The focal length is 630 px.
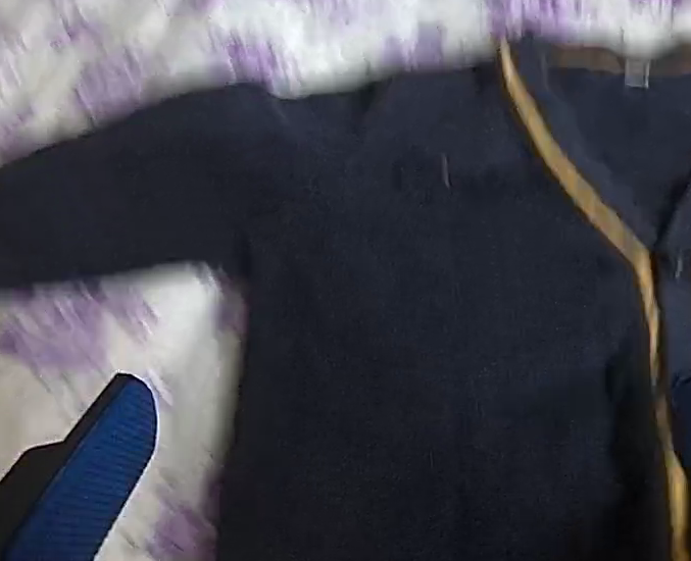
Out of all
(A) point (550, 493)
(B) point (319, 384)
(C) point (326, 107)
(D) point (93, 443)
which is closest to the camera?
(D) point (93, 443)

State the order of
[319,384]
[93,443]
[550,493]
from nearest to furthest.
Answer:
1. [93,443]
2. [550,493]
3. [319,384]

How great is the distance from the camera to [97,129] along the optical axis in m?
0.331

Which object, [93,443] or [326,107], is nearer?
[93,443]

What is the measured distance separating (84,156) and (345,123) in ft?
0.474

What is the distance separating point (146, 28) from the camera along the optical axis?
0.392 meters

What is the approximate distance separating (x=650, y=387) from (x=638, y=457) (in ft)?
0.095

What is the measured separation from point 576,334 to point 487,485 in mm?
69

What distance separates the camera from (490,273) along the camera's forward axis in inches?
9.86

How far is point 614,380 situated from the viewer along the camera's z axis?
0.704 ft

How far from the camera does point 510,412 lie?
0.703 feet

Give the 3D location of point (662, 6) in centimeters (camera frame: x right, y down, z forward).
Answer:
(20.7, -17.7, 34.5)

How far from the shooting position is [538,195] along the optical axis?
0.271 meters

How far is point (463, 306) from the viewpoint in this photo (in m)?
0.242

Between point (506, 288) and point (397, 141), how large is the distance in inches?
3.94

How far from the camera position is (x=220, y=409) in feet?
0.786

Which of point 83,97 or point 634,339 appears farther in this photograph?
point 83,97

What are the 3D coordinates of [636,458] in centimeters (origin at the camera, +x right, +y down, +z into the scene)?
(9.7, 6.4, 19.3)

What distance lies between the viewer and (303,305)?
0.828 feet

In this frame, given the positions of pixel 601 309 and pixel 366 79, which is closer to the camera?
pixel 601 309

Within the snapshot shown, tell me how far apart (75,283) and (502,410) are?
0.195 metres

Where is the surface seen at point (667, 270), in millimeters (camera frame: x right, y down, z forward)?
(133, -2, 237)

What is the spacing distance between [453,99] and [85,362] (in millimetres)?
224
